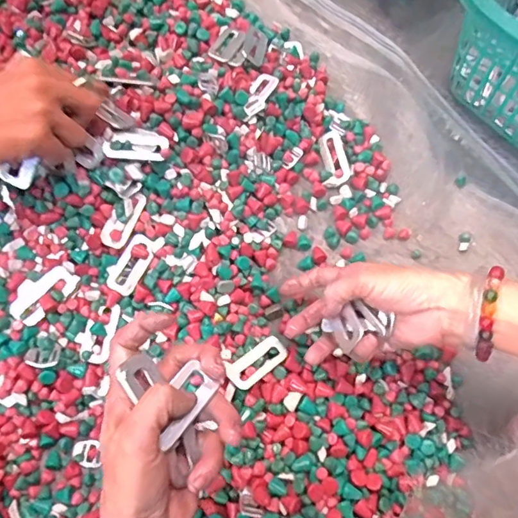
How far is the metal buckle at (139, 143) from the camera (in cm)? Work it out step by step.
Edge pixels: (103, 142), (169, 146)
Actual size ≈ 6.1 cm
Apparent size = sqrt((169 - 103)^2 + (146 - 142)^2) = 66 px
Focal length ≈ 500 px
Distance from the camera = focal length * actual size / apparent size = 500 * 6.1 / 66 = 46.2 cm
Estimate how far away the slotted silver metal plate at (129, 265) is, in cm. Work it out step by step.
Edge pixels: (147, 237), (113, 291)
Actual size ≈ 6.1 cm
Apparent size = sqrt((147 - 113)^2 + (291 - 237)^2) = 64 px
Distance from the camera = focal length * actual size / apparent size = 500 * 6.1 / 64 = 47.7 cm
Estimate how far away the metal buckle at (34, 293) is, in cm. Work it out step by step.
Edge pixels: (12, 316), (68, 270)
Actual size ≈ 6.6 cm
Apparent size = sqrt((68 - 12)^2 + (316 - 270)^2) = 72 px
Distance from the camera = focal length * actual size / apparent size = 500 * 6.6 / 72 = 45.8 cm
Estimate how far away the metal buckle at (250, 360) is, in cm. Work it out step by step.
Edge pixels: (229, 380), (284, 346)
Actual size ≈ 5.9 cm
Apparent size = sqrt((284 - 229)^2 + (380 - 346)^2) = 65 px
Distance from the camera = focal length * actual size / apparent size = 500 * 5.9 / 65 = 45.4 cm
